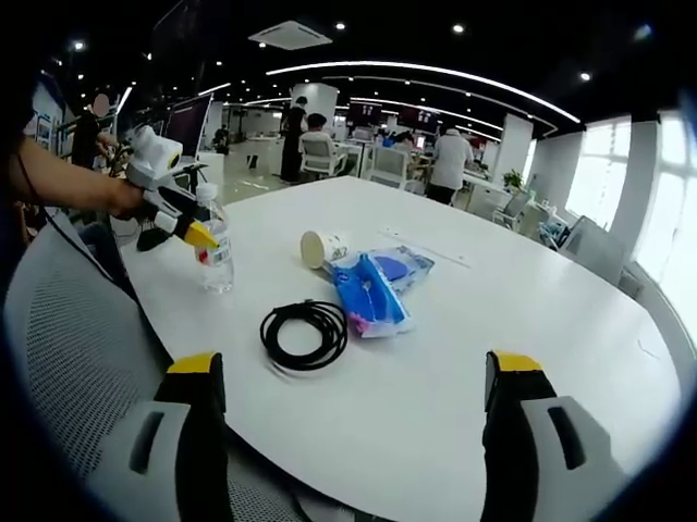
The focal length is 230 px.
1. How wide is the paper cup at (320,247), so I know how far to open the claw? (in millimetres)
56
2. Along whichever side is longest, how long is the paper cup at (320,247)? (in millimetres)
91
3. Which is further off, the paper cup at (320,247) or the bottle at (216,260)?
paper cup
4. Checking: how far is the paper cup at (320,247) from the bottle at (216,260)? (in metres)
0.185
